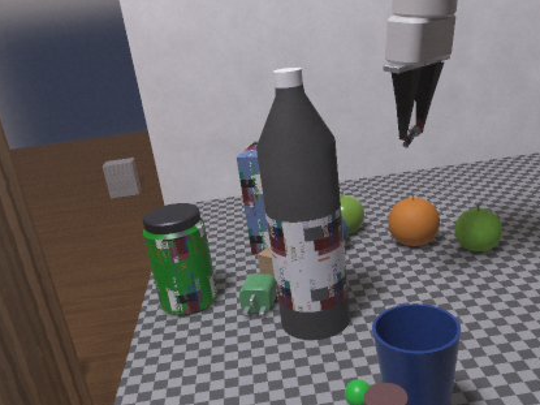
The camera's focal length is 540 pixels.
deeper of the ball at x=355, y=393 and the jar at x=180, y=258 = the jar
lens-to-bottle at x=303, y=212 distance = 0.589 m
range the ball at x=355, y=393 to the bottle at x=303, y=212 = 0.194 m
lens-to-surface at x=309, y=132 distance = 0.571 m
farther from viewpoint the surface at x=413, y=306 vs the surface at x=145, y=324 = the surface at x=145, y=324
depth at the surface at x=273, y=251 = 0.633 m
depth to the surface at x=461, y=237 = 0.786 m
